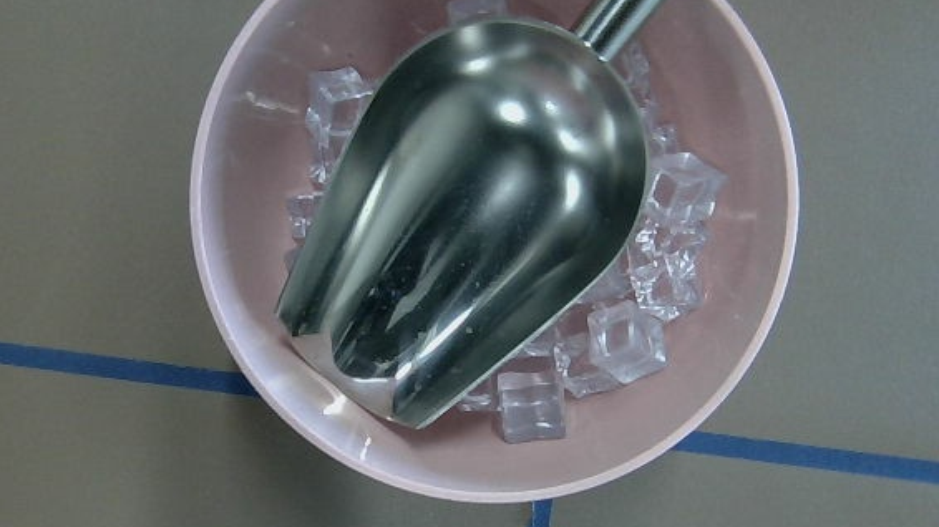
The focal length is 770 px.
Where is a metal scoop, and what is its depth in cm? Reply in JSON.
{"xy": [462, 222], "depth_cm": 26.6}
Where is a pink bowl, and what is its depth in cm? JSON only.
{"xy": [428, 476], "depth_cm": 26.5}
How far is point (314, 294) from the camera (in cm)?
28.3
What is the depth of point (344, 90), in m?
0.301
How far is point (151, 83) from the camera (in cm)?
35.1
